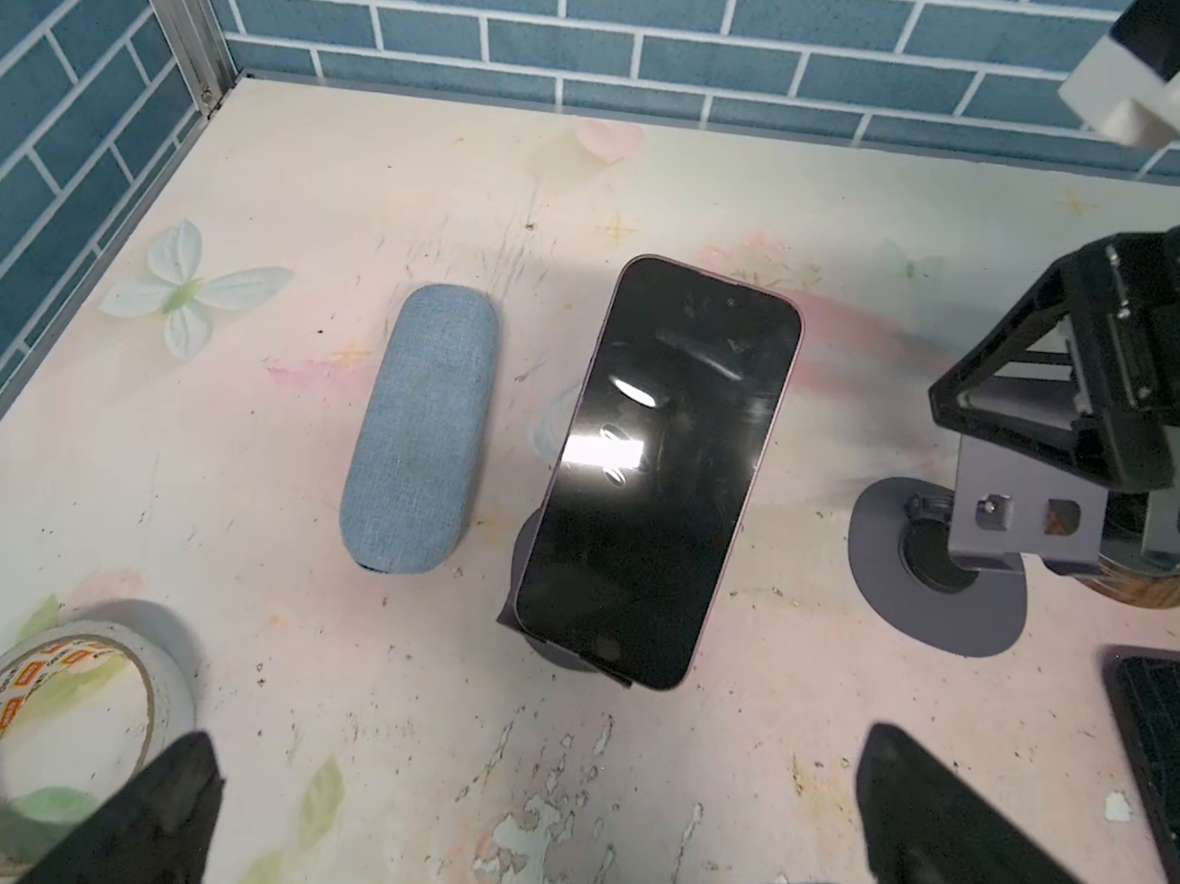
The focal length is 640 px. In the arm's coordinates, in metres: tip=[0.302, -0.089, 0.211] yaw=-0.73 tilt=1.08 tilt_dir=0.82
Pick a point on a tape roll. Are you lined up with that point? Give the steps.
Tape roll: at (56, 738)
Spot straight below the gripper: (510, 830)
Offset right in the picture ≈ -0.200 m
Offset up in the picture ≈ 0.034 m
Picture right, in the arm's axes = (cos(yaw), sin(yaw)) = (cos(-0.73), sin(-0.73)) = (0.745, -0.667)
Picture up, in the arm's axes = (-sin(yaw), cos(yaw)) = (0.667, 0.745)
Move = offset right · picture right + offset up · picture up = -0.200 · (0.745, -0.667) + 0.034 · (0.667, 0.745) = (-0.126, 0.159) m
New position = tip + move = (0.302, -0.089) + (-0.126, 0.159) = (0.176, 0.070) m
Distance to move = √((-0.126)² + 0.159²) = 0.203 m
Lined up (within 0.02 m)? 0.203 ≥ 0.02, so no
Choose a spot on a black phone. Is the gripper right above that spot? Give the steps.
Black phone: at (660, 465)
Spot straight below the gripper: (510, 830)
Offset right in the picture ≈ 0.055 m
Offset up in the picture ≈ 0.102 m
Picture right, in the arm's axes = (cos(yaw), sin(yaw)) = (cos(-0.73), sin(-0.73)) = (0.745, -0.667)
Picture up, in the arm's axes = (-sin(yaw), cos(yaw)) = (0.667, 0.745)
Move = offset right · picture right + offset up · picture up = 0.055 · (0.745, -0.667) + 0.102 · (0.667, 0.745) = (0.109, 0.039) m
New position = tip + move = (0.302, -0.089) + (0.109, 0.039) = (0.411, -0.050) m
Distance to move = √(0.109² + 0.039²) = 0.116 m
Lined up (within 0.02 m)? 0.116 ≥ 0.02, so no
